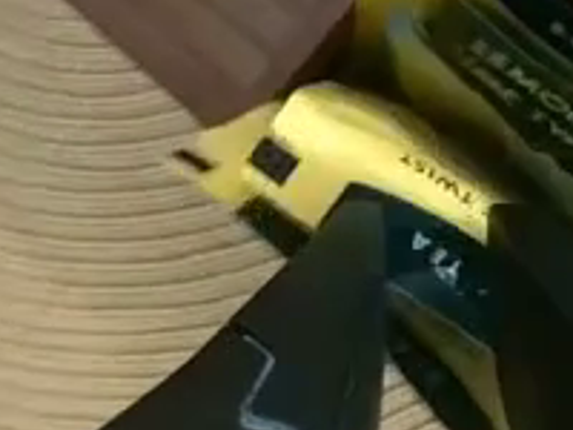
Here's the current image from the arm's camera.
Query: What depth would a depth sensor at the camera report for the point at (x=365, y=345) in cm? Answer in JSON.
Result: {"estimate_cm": 7.9}
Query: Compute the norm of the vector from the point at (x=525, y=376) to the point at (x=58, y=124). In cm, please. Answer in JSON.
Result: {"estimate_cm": 14.5}
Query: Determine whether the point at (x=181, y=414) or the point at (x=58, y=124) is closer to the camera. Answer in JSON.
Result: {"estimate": "point at (x=181, y=414)"}
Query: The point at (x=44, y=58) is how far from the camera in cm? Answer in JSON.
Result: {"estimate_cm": 21.0}
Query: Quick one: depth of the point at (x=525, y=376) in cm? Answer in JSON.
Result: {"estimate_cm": 9.3}
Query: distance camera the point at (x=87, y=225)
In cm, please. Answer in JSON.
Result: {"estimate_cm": 21.4}
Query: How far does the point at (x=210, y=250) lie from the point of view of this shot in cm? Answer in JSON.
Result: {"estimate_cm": 20.9}
